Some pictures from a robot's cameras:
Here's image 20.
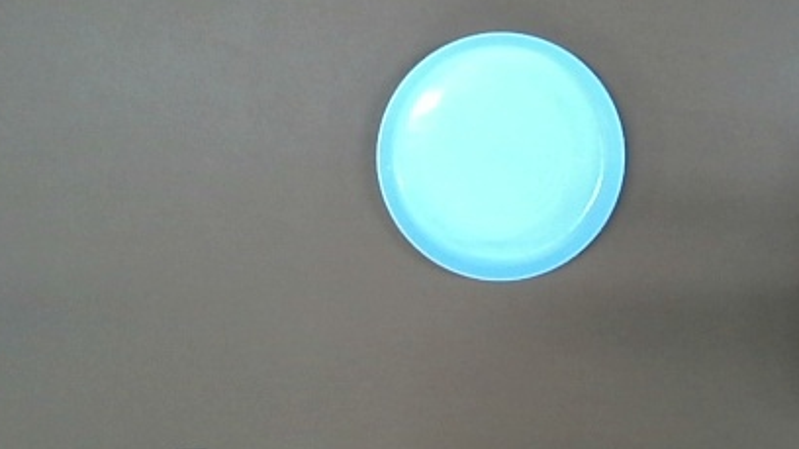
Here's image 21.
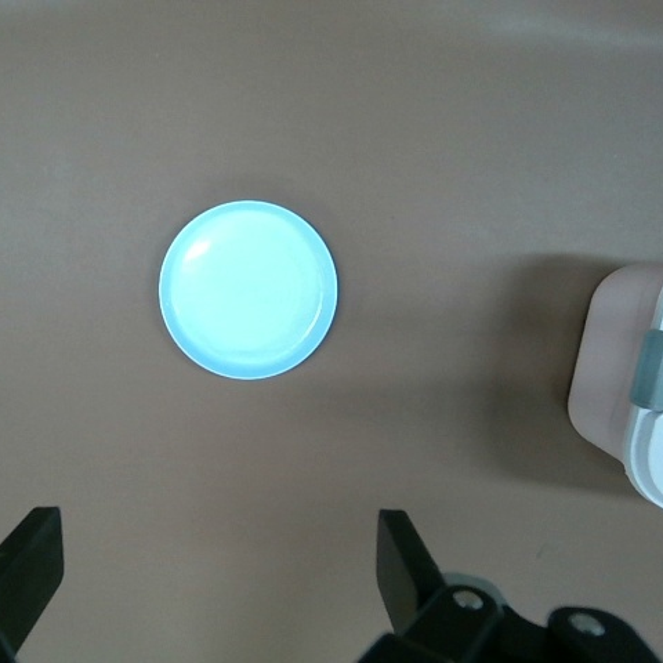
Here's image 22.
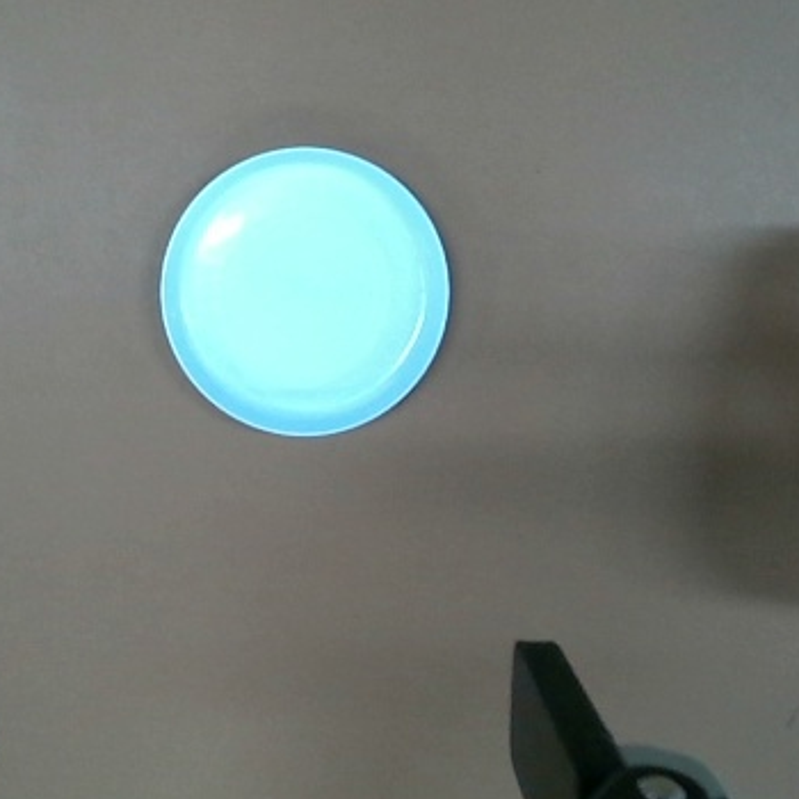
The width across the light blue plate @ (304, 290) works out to 18.9 cm.
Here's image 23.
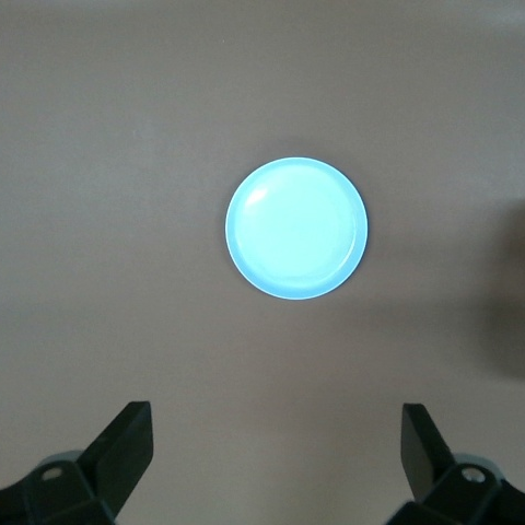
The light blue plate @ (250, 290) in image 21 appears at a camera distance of 57.3 cm.
